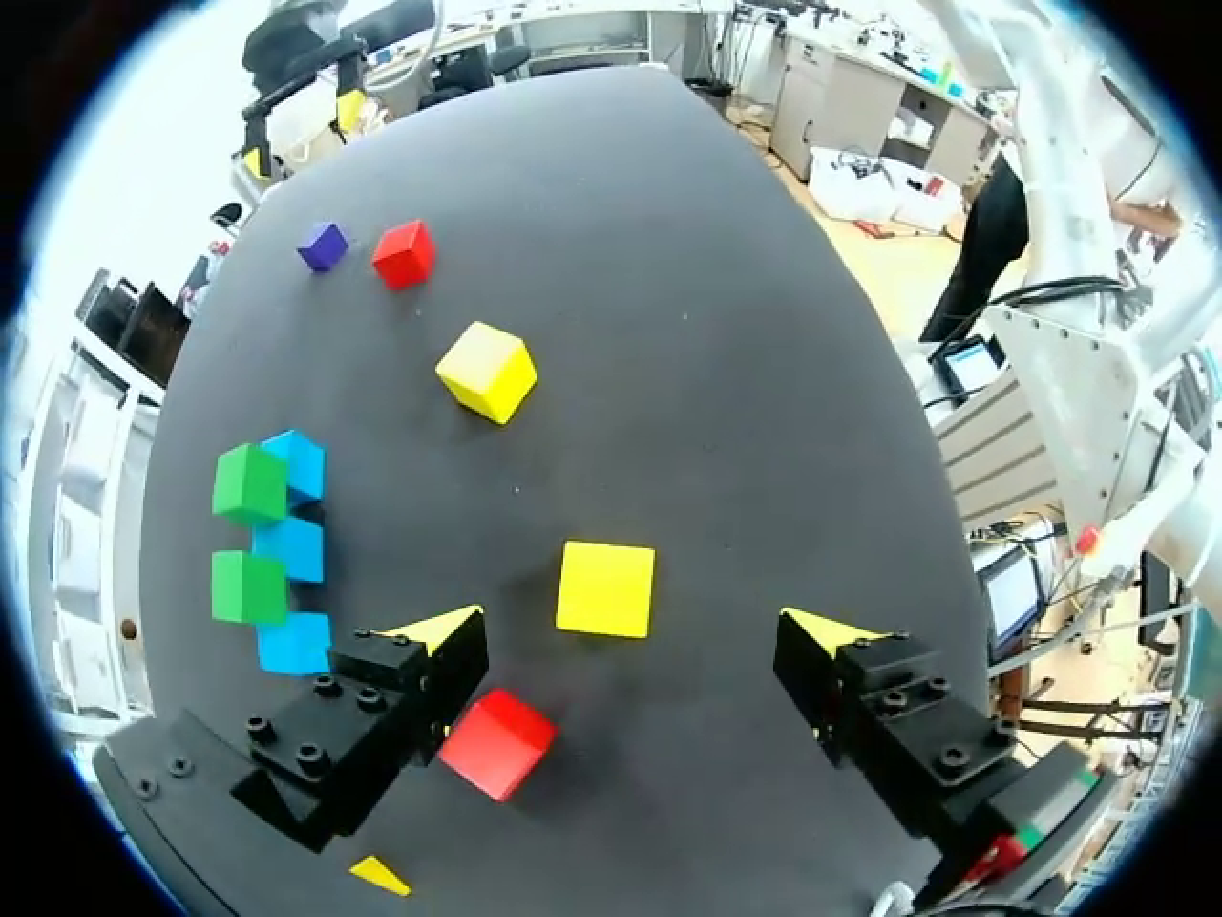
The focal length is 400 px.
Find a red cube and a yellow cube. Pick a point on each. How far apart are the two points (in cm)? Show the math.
Red cube: pixel (497, 740), depth ≈ 11.1 cm
Yellow cube: pixel (604, 585), depth ≈ 12.7 cm
Gap in the image plane ≈ 6.8 cm
Depth gap = 12.7 - 11.1 = 1.6 cm
Straight-line distance = √(gap in the image plane² + depth gap²) = √(6.8² + 1.6²) = 7.0 cm
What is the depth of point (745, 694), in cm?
14.0
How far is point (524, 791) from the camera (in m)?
0.126
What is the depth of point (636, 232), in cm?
22.3
